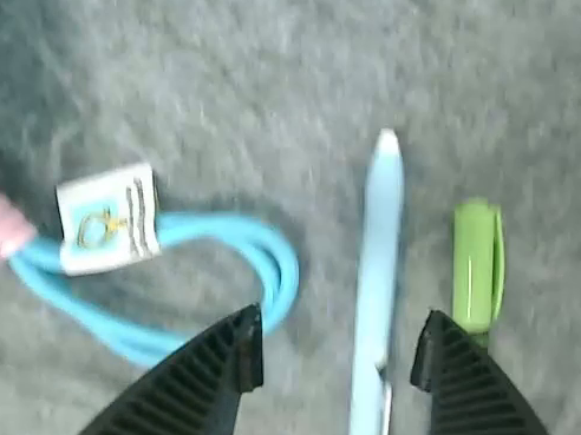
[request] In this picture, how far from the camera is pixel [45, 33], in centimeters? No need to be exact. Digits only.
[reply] 16
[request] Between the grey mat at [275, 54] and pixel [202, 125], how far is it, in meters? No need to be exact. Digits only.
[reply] 0.03
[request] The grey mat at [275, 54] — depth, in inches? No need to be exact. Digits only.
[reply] 6
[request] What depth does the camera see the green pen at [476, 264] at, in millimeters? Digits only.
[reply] 162
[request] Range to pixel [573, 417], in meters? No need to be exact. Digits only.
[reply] 0.19
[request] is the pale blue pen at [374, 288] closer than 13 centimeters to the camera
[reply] no
